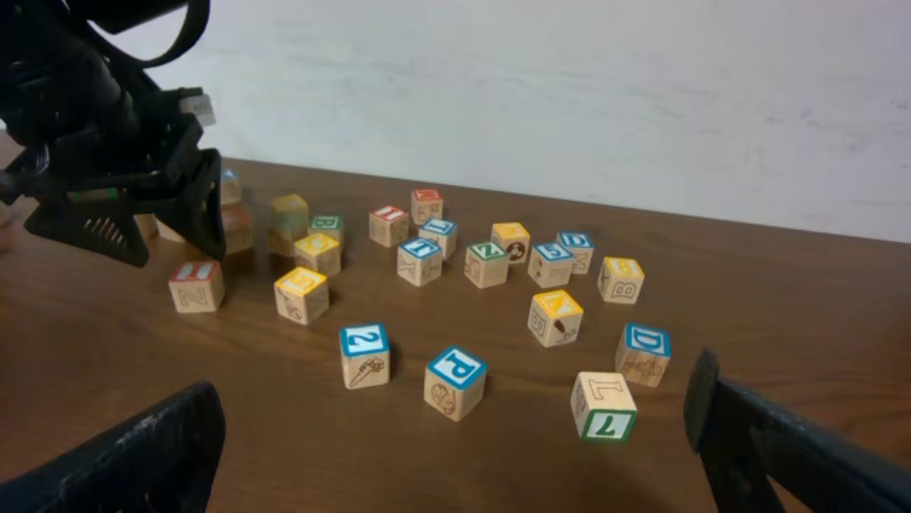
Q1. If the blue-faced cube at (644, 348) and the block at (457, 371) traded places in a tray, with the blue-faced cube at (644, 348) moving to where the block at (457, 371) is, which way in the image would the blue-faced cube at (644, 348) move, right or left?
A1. left

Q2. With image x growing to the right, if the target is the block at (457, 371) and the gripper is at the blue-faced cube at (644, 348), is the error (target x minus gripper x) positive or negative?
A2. negative

